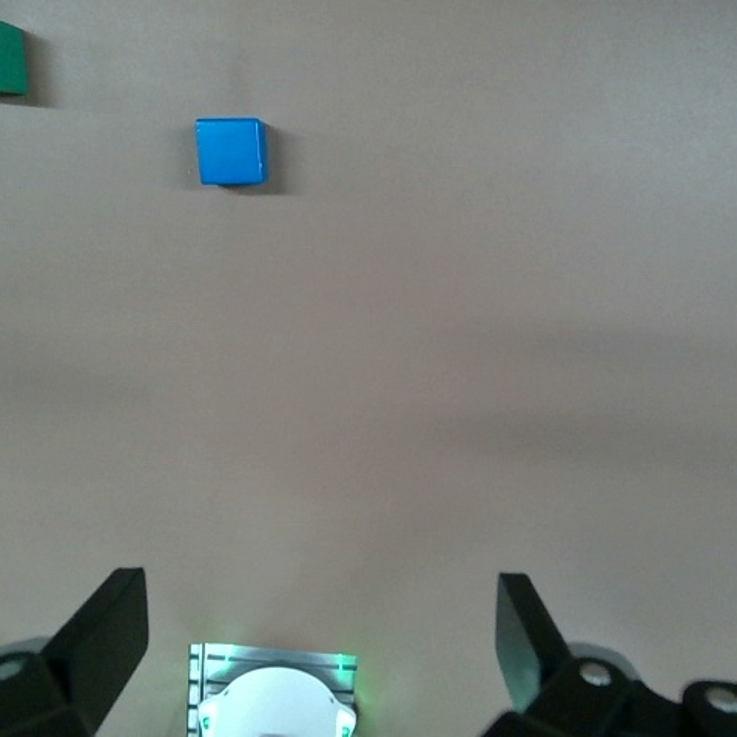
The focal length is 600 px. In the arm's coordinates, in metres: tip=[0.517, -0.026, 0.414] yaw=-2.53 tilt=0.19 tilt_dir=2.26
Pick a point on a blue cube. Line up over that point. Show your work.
Blue cube: pixel (232, 144)
Where the gripper would land: (344, 301)
Offset right in the picture ≈ -0.084 m
Offset up in the picture ≈ 0.137 m
Picture right, in the arm's axes = (cos(yaw), sin(yaw)) = (cos(-2.53), sin(-2.53)) = (-0.819, -0.574)
Picture up, in the arm's axes = (-sin(yaw), cos(yaw)) = (0.574, -0.819)
Move = offset right * picture right + offset up * picture up = -0.084 * (-0.819, -0.574) + 0.137 * (0.574, -0.819) = (0.147, -0.064) m
Target = tip + move = (0.517, -0.026) + (0.147, -0.064) = (0.664, -0.090) m
Length of the move = sqrt(0.147^2 + (-0.064)^2) = 0.160 m
Lined up to begin with (within 0.02 m)? 0.160 >= 0.02, so no
